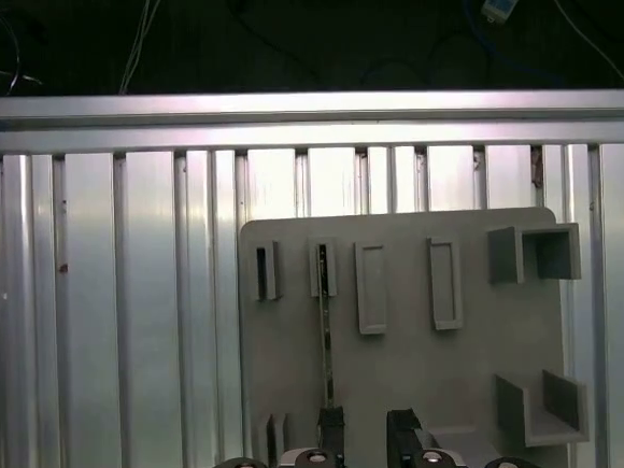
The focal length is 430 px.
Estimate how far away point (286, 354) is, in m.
0.273
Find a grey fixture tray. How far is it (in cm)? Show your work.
Location: (444, 303)
Opposite edges: (244, 372), (562, 356)
Size in pixels = sqrt((562 - 244)^2 + (372 - 356)^2) = 318 px
Real size ≈ 20.8 cm
Distance from the camera = focal length * real size / size in pixels = 430 * 20.8 / 318 = 28.1 cm
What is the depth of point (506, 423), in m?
0.266
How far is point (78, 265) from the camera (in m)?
0.277
